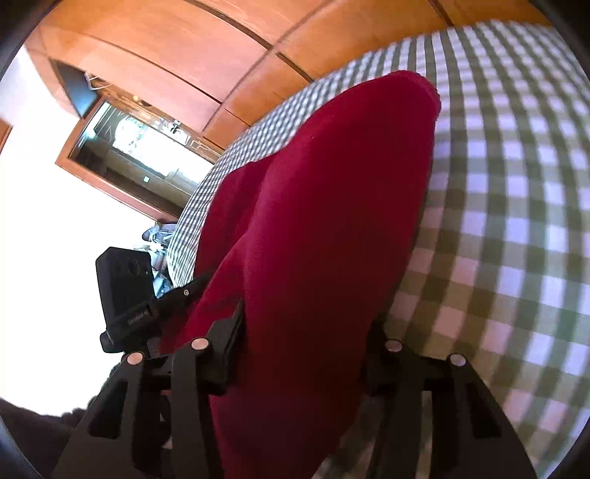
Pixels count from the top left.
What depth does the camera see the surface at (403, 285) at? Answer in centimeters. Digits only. 13.0
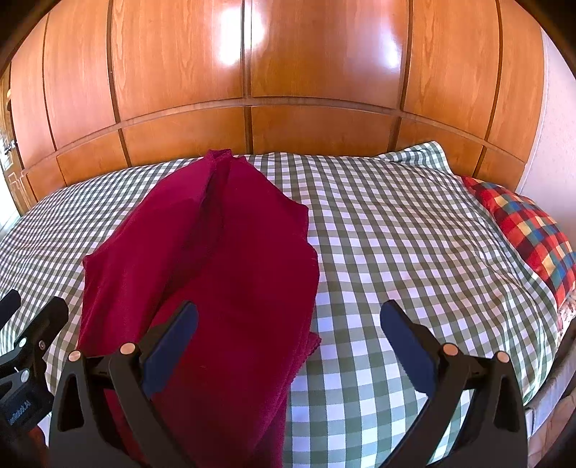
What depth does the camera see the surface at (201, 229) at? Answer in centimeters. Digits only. 25.5
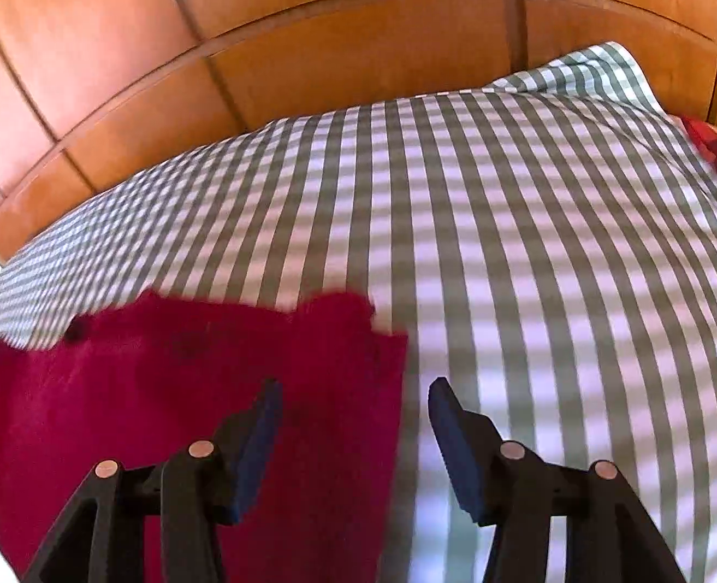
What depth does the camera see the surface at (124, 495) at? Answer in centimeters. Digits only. 5.4
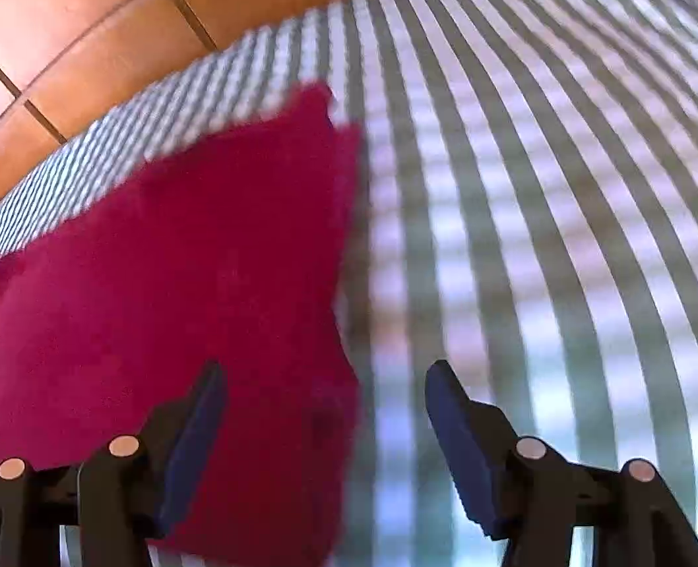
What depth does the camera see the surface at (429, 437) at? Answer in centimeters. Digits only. 14.8
